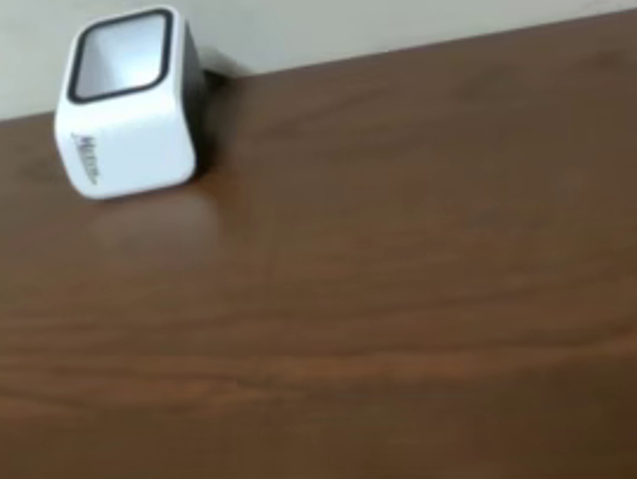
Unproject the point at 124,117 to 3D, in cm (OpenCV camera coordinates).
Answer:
(-11.8, -7.5, 46.3)

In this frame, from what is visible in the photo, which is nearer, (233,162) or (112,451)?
(112,451)

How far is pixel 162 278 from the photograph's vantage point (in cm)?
42.3

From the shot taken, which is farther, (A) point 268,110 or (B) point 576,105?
(A) point 268,110

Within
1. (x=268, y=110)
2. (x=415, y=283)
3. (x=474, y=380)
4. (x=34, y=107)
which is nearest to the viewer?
(x=474, y=380)

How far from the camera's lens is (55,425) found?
35.2 cm

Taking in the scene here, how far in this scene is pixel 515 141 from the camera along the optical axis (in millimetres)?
452

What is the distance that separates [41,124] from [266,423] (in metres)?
0.414

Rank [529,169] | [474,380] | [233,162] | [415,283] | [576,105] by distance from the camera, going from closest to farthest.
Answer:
1. [474,380]
2. [415,283]
3. [529,169]
4. [576,105]
5. [233,162]

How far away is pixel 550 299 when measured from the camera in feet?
1.127

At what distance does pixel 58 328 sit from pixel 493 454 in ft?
0.777

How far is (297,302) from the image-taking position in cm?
38.1

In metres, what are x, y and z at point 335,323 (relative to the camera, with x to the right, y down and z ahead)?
(0.008, 0.039, 0.364)

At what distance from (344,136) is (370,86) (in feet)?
0.224

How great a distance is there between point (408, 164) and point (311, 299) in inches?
4.76

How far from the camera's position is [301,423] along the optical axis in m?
0.321

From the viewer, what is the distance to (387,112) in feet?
1.689

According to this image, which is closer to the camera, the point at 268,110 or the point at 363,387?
the point at 363,387

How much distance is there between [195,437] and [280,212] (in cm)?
15.9

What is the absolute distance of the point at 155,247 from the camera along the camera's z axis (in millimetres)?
448

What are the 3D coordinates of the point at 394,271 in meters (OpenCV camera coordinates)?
(0.037, 0.015, 0.384)

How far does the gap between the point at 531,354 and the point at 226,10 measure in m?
0.372

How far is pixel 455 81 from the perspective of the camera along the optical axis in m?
0.526
